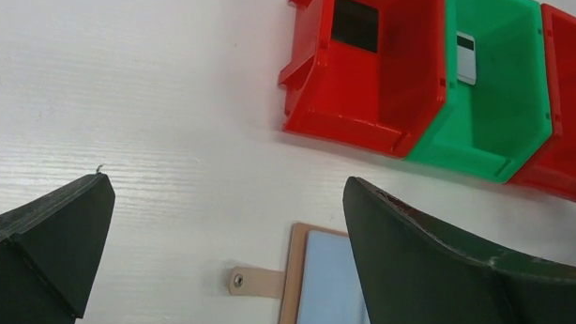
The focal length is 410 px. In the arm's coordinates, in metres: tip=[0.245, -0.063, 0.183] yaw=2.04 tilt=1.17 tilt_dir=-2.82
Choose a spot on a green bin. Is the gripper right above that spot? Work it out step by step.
Green bin: pixel (489, 129)
Where the gripper would land: (163, 214)
Gap right in the picture ≈ 0.323 m
Gap up in the picture ≈ 0.091 m
Picture right, in the arm's axes = (cos(yaw), sin(yaw)) = (cos(2.04), sin(2.04)) = (-0.452, 0.892)
Picture up, in the arm's axes = (-sin(yaw), cos(yaw)) = (-0.892, -0.452)
Move = gap right × picture right + gap up × picture up = 0.323 × (-0.452, 0.892) + 0.091 × (-0.892, -0.452) = (-0.227, 0.247) m
Goal = tip + move = (0.245, -0.063) + (-0.227, 0.247) = (0.018, 0.184) m
Length of the move = √((-0.227)² + 0.247²) = 0.335 m
Lined up (within 0.02 m)? 0.335 ≥ 0.02, so no
